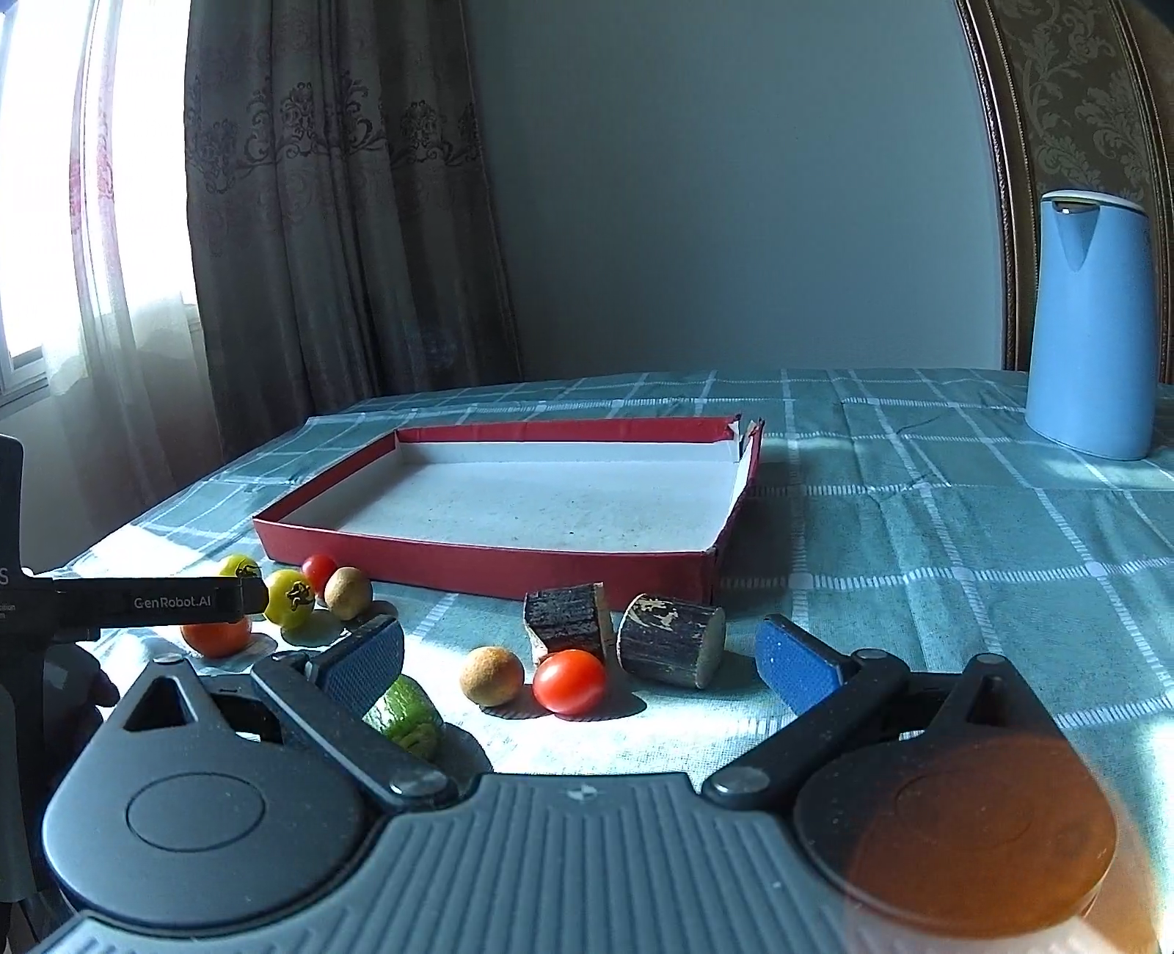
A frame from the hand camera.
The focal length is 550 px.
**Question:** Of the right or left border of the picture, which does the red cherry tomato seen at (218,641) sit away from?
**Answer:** right

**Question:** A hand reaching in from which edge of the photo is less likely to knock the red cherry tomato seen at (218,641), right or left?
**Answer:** right

